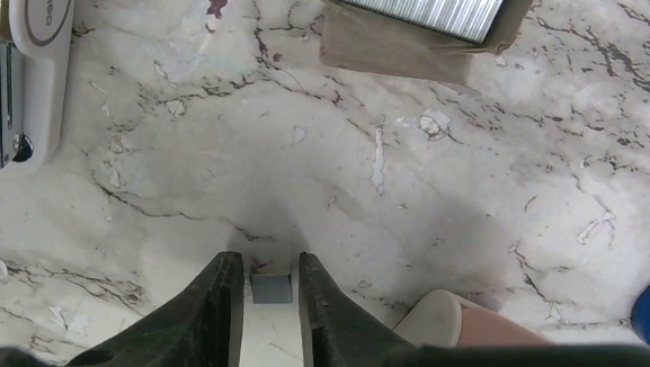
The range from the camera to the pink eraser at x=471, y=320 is 0.14 metres.
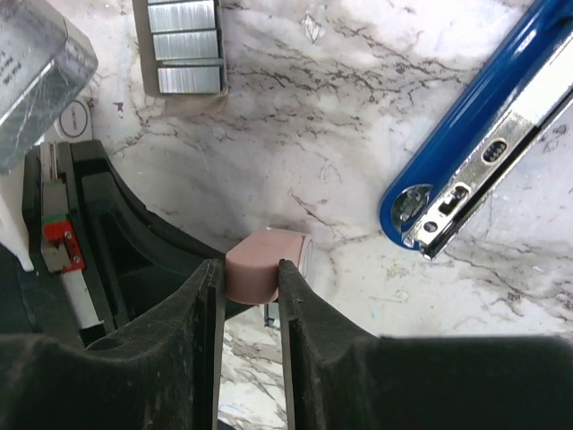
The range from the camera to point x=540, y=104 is 0.14 metres.
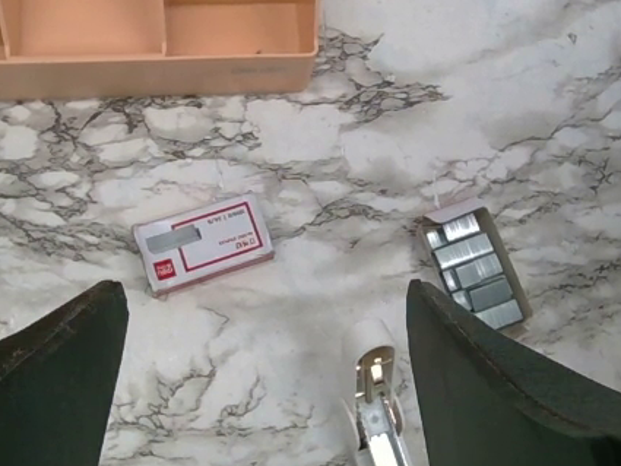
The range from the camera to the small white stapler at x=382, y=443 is 0.31 metres.
